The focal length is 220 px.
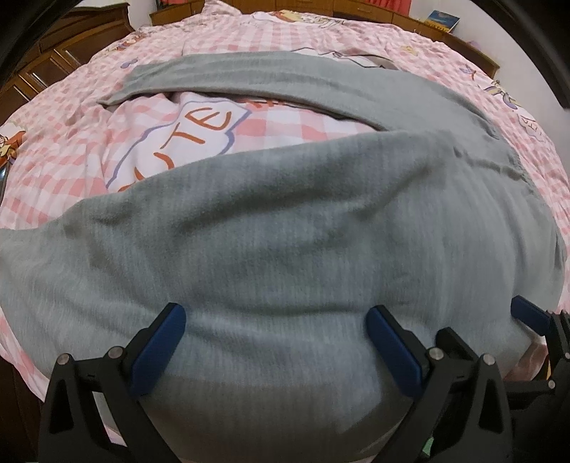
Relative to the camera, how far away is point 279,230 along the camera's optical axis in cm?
8.9

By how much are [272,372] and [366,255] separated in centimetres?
6.6

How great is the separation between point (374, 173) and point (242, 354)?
0.098 metres

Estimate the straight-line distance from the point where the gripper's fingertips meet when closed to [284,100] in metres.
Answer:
0.139

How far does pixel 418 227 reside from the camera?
0.093m

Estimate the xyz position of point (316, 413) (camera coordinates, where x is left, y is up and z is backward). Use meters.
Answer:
(-0.018, -0.077, -0.076)

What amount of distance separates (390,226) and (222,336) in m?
0.091

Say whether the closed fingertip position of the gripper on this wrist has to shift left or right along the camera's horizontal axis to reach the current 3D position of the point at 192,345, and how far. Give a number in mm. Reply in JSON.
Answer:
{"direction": "left", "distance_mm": 38}

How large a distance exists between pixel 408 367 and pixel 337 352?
34mm

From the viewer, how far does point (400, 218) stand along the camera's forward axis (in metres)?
0.092

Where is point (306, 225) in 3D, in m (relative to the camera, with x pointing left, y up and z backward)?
(-0.013, 0.007, -0.089)

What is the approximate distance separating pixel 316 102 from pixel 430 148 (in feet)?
0.272

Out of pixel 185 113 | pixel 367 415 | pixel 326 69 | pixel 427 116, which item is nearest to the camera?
pixel 367 415

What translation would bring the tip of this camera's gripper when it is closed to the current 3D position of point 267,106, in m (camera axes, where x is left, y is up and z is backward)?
(0.006, 0.131, -0.002)

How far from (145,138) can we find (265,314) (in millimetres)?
137

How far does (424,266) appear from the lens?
9.2 centimetres

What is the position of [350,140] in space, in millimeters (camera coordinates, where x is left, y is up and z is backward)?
(-32, 44, -83)

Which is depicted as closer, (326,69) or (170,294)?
(170,294)

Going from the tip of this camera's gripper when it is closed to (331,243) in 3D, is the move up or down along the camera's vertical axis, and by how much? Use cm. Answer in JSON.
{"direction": "up", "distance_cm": 3.5}

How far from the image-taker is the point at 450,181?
0.335ft

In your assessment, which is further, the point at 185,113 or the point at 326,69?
the point at 326,69

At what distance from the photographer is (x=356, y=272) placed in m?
0.092

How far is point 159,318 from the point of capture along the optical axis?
8.1 cm

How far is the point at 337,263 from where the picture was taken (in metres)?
0.091

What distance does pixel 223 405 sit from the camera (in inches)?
3.00

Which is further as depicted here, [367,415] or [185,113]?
[185,113]

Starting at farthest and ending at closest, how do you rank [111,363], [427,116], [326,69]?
[326,69], [427,116], [111,363]
